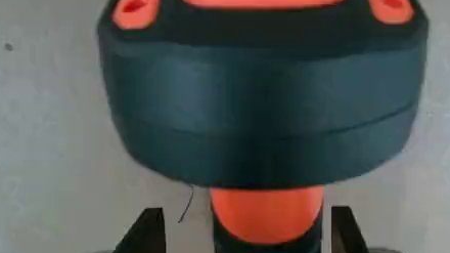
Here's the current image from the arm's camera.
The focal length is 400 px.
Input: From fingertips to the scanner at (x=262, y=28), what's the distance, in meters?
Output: Around 0.109 m.
